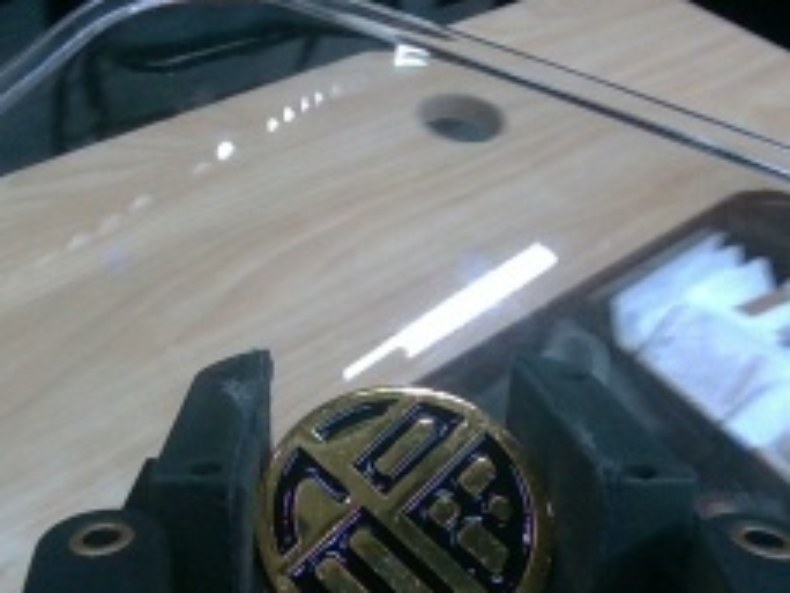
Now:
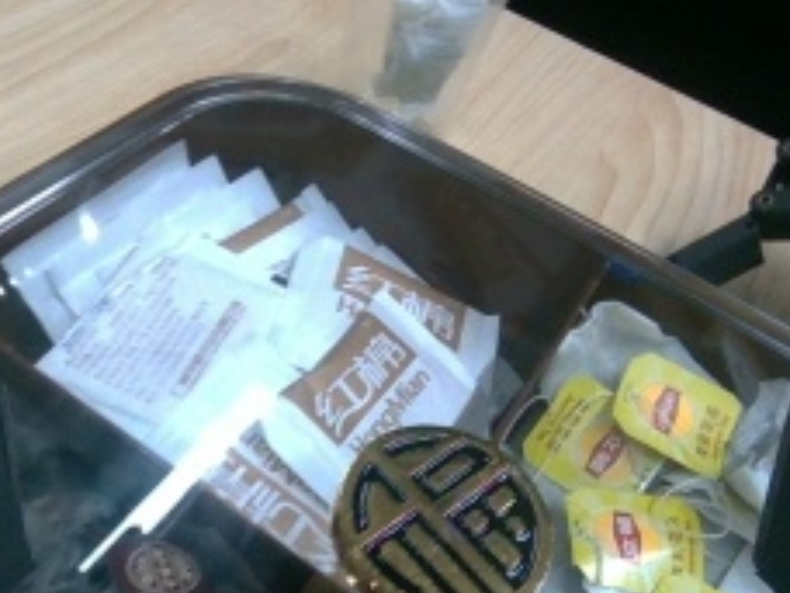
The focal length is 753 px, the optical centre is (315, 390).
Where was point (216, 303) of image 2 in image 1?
[741, 353]
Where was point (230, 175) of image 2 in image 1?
[744, 260]
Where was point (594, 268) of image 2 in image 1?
out of view
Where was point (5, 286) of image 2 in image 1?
[610, 319]
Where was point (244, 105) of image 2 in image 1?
[772, 212]
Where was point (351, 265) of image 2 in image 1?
out of view
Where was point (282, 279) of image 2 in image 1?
[786, 343]
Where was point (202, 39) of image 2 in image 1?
[673, 139]
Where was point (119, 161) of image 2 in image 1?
[686, 243]
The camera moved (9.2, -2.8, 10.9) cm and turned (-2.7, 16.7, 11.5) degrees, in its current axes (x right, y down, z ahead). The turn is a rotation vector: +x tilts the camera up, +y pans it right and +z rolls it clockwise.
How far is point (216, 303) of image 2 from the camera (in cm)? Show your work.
Match in image 1: (741, 353)
Lens distortion: small
Corrected for the turn = (741, 353) rotated by (2.7, -16.7, -11.5) degrees = (472, 268)
Shift in x = 472 − 216 = 256 px
Pixels from centre = 472 − 315 = 157 px
Depth = (focal length × move right − pixels from centre × move ahead) ÷ shift = (753 × 9.2 − 157 × 10.9) ÷ 256 = (6927.6 − 1711.3) ÷ 256 = 5216.3 ÷ 256 = 20.4 cm
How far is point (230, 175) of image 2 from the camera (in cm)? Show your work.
Match in image 1: (744, 260)
Lens distortion: small
Corrected for the turn = (744, 260) rotated by (2.7, -16.7, -11.5) degrees = (459, 184)
Shift in x = 459 − 230 = 229 px
Pixels from centre = 459 − 315 = 144 px
Depth = (focal length × move right − pixels from centre × move ahead) ÷ shift = (753 × 9.2 − 144 × 10.9) ÷ 229 = (6927.6 − 1569.6) ÷ 229 = 5358 ÷ 229 = 23.4 cm
